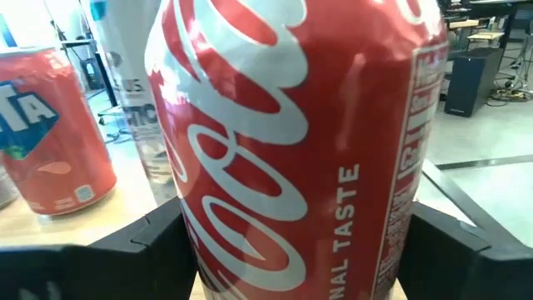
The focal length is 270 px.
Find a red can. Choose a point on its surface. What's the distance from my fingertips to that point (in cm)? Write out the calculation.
Where the fingertips would meet: pixel (297, 197), depth ≈ 10.9 cm
Red can: pixel (295, 80), depth ≈ 3.8 cm
Forward = object depth − fingertip depth = 3.8 − 10.9 = -7.1 cm
Right of the fingertips ≈ -0.7 cm
Down from the fingertips ≈ -2.8 cm
Distance = √(forward² + right² + down²) = √((-7.1)² + (-0.7)² + (-2.8)²) = 7.7 cm
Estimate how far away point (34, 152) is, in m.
0.182
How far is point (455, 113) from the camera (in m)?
2.758
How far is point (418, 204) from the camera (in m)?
0.087
